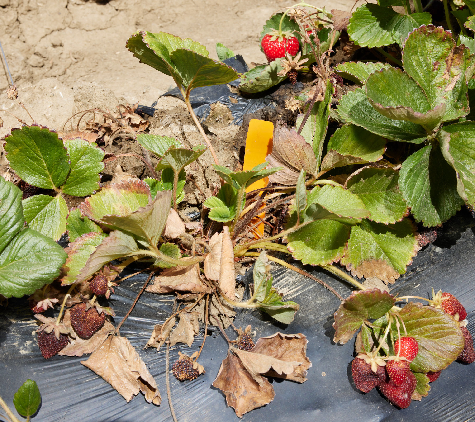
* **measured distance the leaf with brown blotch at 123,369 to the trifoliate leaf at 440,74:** 13 inches
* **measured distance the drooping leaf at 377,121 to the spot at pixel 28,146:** 11 inches
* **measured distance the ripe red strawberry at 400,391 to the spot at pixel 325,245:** 5 inches
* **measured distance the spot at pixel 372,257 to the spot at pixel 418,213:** 2 inches
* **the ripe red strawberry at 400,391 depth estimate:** 14 inches
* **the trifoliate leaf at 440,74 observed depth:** 15 inches
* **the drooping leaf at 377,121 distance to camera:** 15 inches
